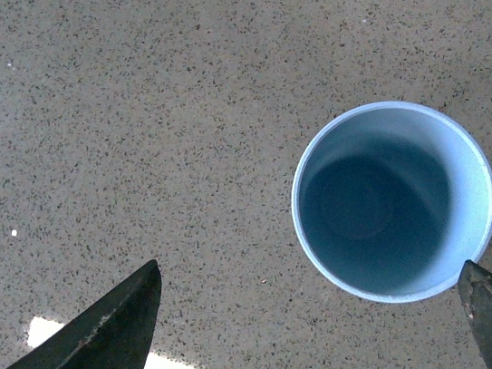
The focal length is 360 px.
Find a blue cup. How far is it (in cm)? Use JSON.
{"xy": [394, 196], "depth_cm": 23.5}
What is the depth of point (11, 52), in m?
0.27
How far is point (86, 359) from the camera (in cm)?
6.6
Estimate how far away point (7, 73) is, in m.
0.27
